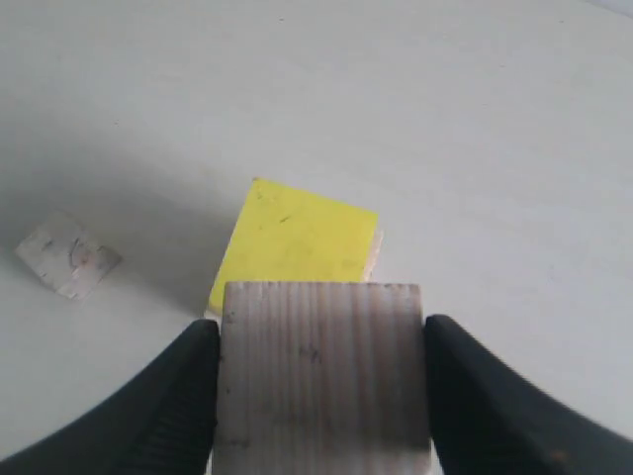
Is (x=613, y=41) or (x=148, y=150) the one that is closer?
(x=148, y=150)

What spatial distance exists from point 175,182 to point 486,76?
0.885ft

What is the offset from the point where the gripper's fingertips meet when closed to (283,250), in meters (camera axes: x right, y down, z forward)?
(-0.015, -0.020, 0.093)

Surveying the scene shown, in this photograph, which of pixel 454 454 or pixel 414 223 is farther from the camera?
pixel 414 223

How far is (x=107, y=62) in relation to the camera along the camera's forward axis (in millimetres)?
398

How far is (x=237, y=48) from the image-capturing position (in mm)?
409

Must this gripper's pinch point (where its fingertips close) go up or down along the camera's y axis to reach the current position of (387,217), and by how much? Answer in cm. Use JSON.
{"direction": "up", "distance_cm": 3.5}

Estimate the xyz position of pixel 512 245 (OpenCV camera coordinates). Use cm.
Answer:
(14.9, 2.0, 36.8)

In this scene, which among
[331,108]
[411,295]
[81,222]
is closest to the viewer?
[411,295]

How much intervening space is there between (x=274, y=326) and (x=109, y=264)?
26.4 cm

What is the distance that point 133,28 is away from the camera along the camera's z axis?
410mm

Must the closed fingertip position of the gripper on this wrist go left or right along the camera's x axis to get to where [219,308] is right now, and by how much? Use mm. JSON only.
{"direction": "left", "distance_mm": 42}

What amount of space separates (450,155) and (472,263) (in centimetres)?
8.8

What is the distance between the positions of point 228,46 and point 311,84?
7.7 centimetres

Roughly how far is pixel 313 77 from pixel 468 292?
0.21m

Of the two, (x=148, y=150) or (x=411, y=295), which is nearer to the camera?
(x=411, y=295)

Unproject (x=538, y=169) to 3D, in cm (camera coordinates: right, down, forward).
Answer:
(17.7, -3.9, 38.9)

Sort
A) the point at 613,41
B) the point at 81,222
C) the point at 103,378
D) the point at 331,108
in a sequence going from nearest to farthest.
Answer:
the point at 103,378, the point at 81,222, the point at 331,108, the point at 613,41

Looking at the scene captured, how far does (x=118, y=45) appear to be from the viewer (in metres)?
0.40

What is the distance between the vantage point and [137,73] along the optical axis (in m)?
0.40

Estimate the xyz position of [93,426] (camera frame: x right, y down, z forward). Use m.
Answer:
(-0.034, 0.031, 0.075)

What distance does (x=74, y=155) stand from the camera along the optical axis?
0.37m

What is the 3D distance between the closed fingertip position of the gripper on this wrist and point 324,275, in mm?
91

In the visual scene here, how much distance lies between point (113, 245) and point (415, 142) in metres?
0.24

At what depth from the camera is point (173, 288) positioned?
34.5 cm

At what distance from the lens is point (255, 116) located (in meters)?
0.39

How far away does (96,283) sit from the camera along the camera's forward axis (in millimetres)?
342
